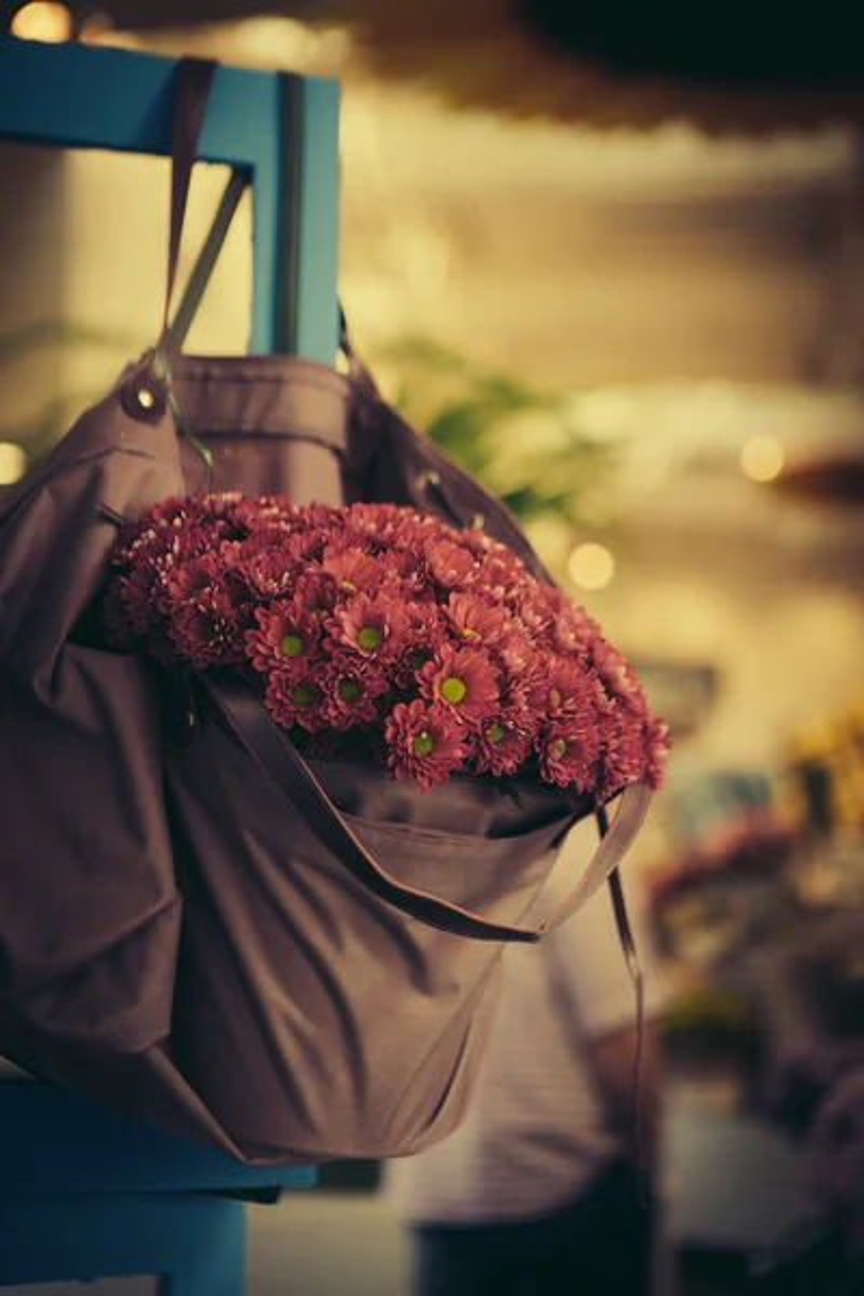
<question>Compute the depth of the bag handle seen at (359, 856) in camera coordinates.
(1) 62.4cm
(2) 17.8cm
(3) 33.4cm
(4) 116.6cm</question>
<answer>4</answer>
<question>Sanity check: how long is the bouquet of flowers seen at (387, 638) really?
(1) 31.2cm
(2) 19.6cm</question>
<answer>1</answer>
